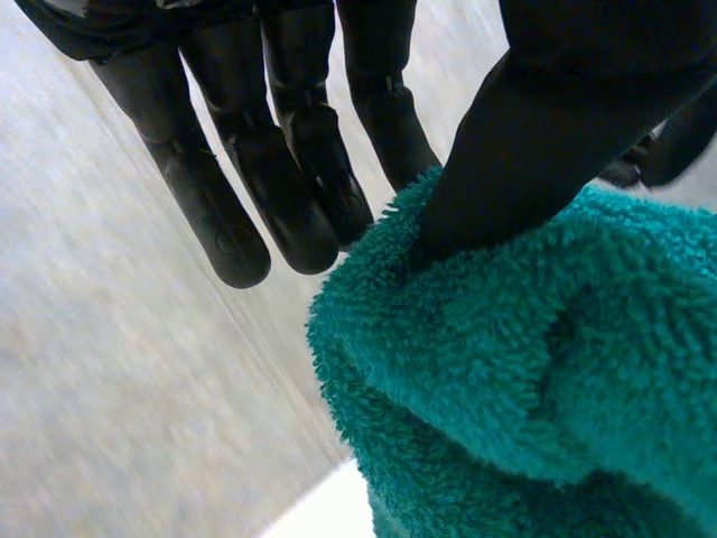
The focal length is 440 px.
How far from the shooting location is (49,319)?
22.39 inches

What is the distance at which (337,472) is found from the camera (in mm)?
665

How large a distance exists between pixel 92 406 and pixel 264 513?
0.28m

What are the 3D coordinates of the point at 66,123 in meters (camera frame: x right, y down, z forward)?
(-0.413, -0.210, 0.614)

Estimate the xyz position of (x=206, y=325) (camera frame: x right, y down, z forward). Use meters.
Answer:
(-0.221, 0.076, 0.635)

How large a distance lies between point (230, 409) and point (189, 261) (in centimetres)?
22.2

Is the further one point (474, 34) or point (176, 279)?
point (474, 34)

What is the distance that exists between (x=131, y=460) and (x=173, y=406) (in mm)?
81

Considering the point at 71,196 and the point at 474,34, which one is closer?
the point at 71,196

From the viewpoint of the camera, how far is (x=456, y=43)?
2.917 feet

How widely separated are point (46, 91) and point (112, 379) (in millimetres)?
413

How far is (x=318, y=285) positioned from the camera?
0.70 metres

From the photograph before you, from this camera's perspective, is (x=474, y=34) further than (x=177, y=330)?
Yes

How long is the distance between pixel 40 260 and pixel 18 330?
93 mm

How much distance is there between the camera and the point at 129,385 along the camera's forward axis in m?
0.59

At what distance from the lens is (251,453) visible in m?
0.63

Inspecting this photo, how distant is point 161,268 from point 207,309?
0.09 metres

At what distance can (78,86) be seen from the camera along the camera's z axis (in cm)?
62.7

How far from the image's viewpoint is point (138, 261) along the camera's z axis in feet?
2.02

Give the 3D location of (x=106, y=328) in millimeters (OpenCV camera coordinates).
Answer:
(-341, 76, 590)

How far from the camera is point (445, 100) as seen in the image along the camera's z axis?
855mm
